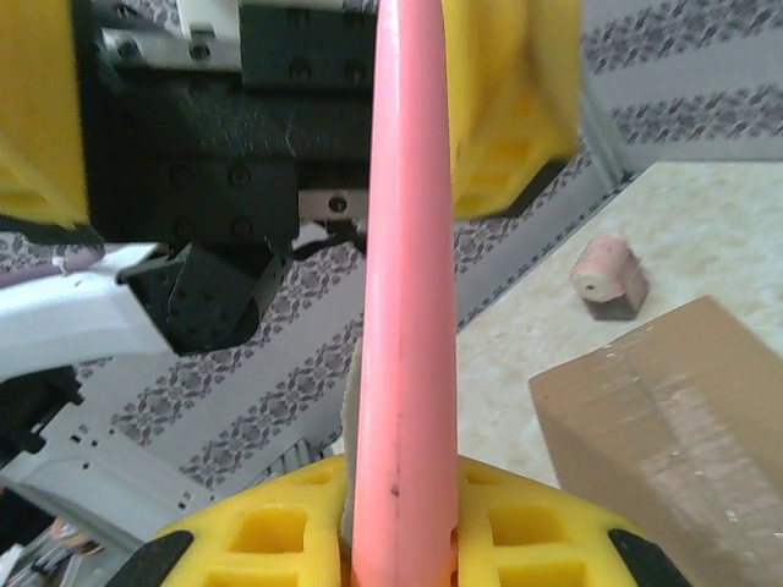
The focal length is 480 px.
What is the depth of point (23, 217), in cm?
11.0
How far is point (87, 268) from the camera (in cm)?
27.9
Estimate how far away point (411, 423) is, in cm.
6.2
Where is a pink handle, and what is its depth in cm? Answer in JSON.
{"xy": [406, 473], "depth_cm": 6.0}
